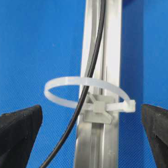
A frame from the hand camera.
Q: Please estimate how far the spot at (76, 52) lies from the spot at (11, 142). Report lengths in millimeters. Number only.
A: 149
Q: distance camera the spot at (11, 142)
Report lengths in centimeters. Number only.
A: 11.8
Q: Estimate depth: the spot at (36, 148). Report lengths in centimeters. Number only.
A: 22.3
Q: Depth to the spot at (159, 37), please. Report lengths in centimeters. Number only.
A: 26.3
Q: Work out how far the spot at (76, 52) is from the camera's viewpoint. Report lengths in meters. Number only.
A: 0.257
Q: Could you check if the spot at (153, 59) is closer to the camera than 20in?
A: yes
